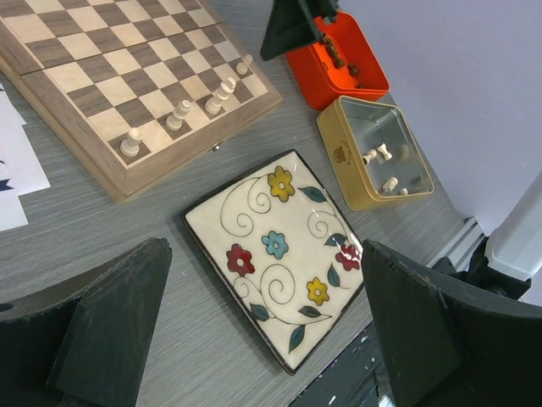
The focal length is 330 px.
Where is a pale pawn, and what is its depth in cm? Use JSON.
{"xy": [130, 144], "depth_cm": 31.4}
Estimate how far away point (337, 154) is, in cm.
53.4
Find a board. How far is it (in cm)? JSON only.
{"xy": [104, 68], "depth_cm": 34.8}
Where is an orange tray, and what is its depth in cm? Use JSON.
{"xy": [323, 82], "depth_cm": 53.8}
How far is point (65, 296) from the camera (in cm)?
8.2
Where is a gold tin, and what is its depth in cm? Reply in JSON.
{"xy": [347, 136], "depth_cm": 51.4}
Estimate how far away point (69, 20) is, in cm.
34.6
